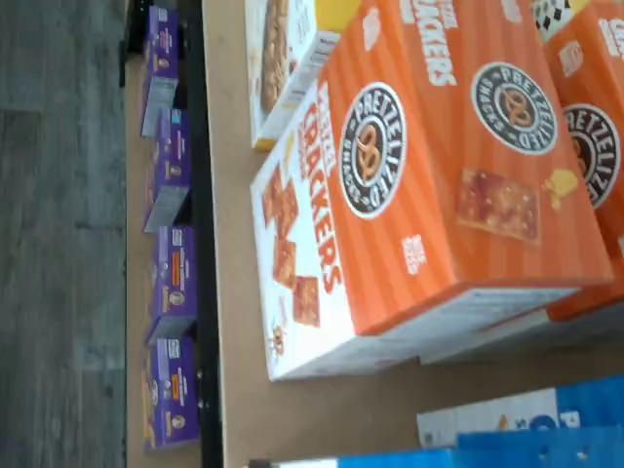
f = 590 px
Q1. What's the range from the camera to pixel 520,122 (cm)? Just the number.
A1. 22.9

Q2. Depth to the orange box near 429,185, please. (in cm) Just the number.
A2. 20.9

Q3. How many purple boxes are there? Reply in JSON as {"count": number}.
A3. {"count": 4}

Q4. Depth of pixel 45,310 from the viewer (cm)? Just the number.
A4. 101.8

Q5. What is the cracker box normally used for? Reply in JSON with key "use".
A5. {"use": "packaging and storing crackers"}

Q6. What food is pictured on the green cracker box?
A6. The cracker box is orange, not green; it shows crackers and a pretzel.

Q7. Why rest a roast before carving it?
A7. So it keeps more of its juices.

